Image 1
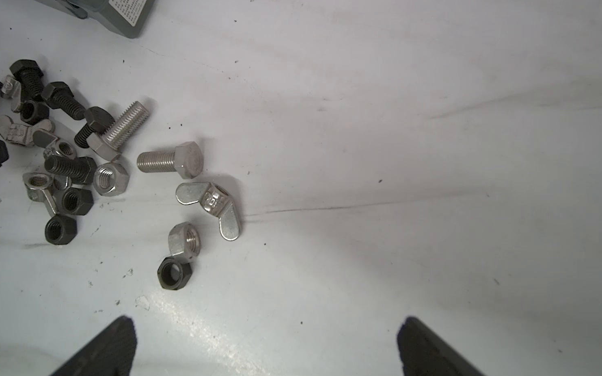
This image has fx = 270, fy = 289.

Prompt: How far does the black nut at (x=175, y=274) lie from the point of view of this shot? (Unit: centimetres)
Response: around 19.8 cm

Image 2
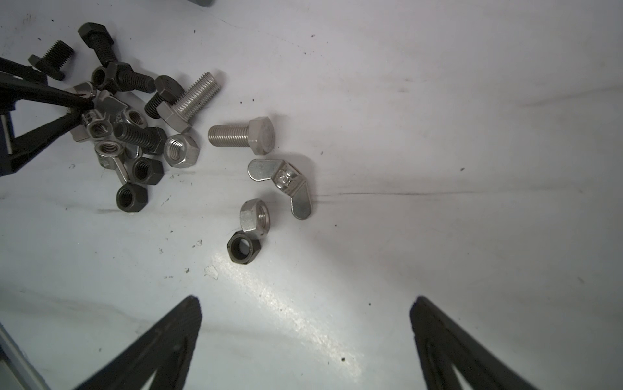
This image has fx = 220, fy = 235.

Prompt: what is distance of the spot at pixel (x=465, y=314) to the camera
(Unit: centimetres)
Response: around 13.4 cm

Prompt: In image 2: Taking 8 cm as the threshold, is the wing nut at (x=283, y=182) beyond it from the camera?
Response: yes

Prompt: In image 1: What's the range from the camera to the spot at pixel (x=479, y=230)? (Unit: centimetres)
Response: around 18.1 cm

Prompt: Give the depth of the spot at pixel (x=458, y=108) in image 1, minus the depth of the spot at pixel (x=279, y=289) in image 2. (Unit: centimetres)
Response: 3.0 cm

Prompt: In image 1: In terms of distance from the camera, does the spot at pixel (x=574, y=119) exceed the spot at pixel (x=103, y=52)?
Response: no

